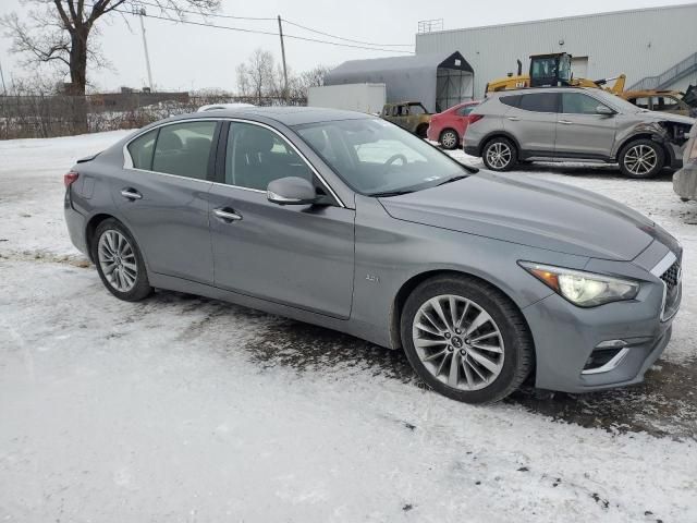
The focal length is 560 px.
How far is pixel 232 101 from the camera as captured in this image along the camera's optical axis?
33.0 metres

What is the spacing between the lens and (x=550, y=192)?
3539mm

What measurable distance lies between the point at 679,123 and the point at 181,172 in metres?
8.57

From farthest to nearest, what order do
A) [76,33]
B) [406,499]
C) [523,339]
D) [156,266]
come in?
[76,33]
[156,266]
[523,339]
[406,499]

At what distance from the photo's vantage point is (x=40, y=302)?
4.54m

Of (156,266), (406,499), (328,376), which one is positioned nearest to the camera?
(406,499)

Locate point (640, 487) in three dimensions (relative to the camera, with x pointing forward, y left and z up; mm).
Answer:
(2281, -1198, -926)

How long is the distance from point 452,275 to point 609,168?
32.2 ft

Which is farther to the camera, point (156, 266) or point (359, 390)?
point (156, 266)

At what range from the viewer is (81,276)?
5207mm

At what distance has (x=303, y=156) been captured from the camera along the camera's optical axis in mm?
3391

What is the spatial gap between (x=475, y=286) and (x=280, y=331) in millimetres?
1646

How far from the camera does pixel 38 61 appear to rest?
107 feet

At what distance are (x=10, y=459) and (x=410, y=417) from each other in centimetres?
189

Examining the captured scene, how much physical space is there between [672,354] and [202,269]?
3.06 metres

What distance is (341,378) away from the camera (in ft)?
10.6

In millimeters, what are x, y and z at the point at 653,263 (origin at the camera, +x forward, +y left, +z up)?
(2746, -1506, -8)

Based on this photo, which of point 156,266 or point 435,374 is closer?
point 435,374

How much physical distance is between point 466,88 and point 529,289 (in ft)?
129

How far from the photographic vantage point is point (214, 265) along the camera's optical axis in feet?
12.3

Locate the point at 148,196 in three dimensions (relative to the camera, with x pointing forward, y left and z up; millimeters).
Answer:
(4043, 1451, 470)

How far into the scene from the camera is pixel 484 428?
2.72 m

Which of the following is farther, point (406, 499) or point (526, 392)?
point (526, 392)
